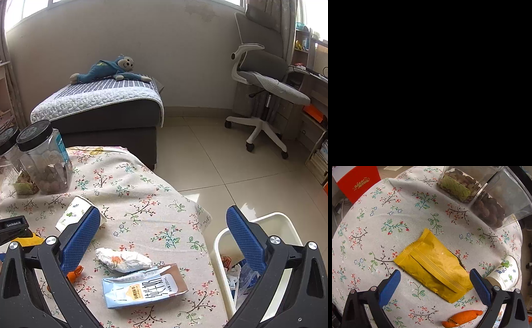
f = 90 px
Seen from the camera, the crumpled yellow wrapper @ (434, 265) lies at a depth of 12.4 cm.
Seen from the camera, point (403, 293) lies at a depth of 12.6 cm.
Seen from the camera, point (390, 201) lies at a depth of 14.9 cm.
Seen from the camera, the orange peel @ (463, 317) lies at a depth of 11.1 cm.
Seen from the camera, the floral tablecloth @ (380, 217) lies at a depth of 14.1 cm.
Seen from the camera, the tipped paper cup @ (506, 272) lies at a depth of 11.1 cm.
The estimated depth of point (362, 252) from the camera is 12.6 cm.
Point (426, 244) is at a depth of 13.3 cm.
